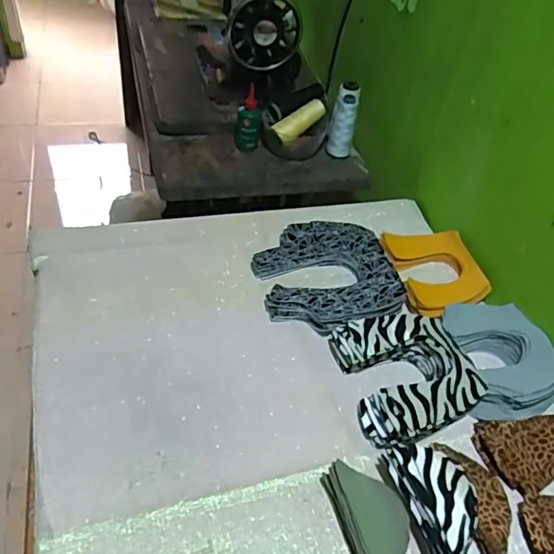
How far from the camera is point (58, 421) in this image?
1.868ft

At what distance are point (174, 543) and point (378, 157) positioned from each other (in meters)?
0.761

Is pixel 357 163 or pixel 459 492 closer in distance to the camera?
pixel 459 492

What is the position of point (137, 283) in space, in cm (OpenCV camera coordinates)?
(-18.7, 0.9, 71.9)

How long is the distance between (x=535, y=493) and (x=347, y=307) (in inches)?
11.37

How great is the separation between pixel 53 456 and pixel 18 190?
180.3 centimetres

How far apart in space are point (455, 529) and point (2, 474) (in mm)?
1138

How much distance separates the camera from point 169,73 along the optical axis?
107.7cm

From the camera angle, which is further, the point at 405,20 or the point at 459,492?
the point at 405,20

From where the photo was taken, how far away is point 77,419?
22.64 inches

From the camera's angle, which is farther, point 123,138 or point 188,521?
point 123,138

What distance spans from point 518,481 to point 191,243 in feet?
1.673

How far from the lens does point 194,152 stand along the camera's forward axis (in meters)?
0.965

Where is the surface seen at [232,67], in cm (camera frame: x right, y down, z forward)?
(-8.9, -41.6, 106.3)

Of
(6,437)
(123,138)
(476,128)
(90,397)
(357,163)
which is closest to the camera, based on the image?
(90,397)

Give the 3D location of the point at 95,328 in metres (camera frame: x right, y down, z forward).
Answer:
(-0.227, 0.064, 0.671)

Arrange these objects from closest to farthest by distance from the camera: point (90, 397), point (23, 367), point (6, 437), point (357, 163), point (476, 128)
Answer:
1. point (90, 397)
2. point (476, 128)
3. point (357, 163)
4. point (6, 437)
5. point (23, 367)

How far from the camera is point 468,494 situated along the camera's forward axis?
1.627 ft

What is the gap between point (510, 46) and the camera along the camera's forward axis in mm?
665

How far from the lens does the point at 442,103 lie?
825mm

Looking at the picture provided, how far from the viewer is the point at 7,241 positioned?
1.793 m

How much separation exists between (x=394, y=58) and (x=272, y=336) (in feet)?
1.865

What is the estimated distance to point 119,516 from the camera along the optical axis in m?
0.512
